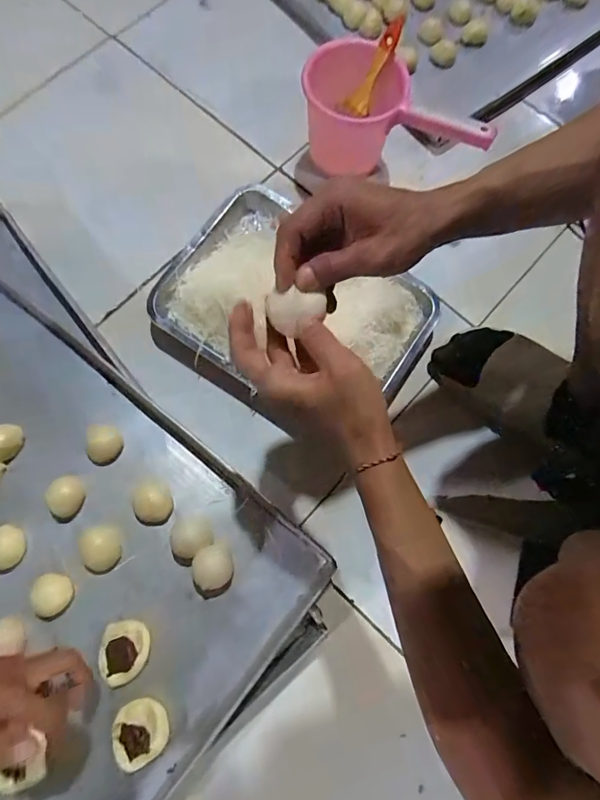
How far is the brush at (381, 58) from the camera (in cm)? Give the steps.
Opposite edges: (406, 17), (347, 115)
Actual size across the view ≈ 15.7 cm
Size in pixels = sqrt((406 - 347)^2 + (115 - 17)^2) = 114 px
Focal length ≈ 420 px
Depth = focal length * actual size / size in pixels = 420 * 15.7 / 114 = 57.8 cm
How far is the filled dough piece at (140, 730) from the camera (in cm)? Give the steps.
Opposite edges: (139, 698), (138, 771)
Actual size across the view ≈ 7.2 cm
Size in pixels = sqrt((139 - 138)^2 + (771 - 698)^2) = 73 px
Depth = focal length * actual size / size in pixels = 420 * 7.2 / 73 = 41.4 cm
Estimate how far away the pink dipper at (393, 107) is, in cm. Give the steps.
Opposite edges: (307, 129), (496, 129)
Actual size across the view ≈ 26.5 cm
Size in pixels = 496 - 307 = 189 px
Depth = focal length * actual size / size in pixels = 420 * 26.5 / 189 = 58.9 cm
